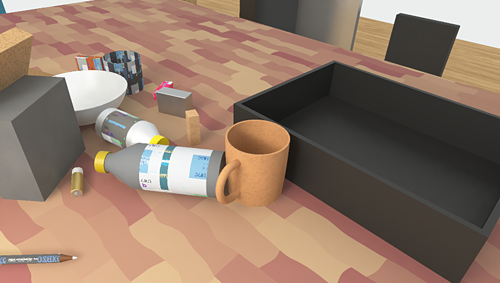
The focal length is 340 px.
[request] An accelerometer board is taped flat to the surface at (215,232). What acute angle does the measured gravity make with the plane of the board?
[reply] Approx. 90°
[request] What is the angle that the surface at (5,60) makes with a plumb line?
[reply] Approx. 25°
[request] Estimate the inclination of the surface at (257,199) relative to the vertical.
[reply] Approx. 4°
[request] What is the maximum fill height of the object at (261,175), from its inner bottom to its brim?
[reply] Approx. 9 cm
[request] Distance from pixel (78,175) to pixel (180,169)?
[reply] Approx. 16 cm
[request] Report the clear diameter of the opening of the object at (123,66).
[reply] Approx. 7 cm
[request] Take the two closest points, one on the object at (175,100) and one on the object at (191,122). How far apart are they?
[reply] Approx. 7 cm
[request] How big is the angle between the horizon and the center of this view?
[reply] Approx. 35°
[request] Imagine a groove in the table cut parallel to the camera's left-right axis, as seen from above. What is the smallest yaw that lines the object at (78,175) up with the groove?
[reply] Approx. 69°
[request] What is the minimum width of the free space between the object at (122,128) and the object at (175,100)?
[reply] Approx. 8 cm
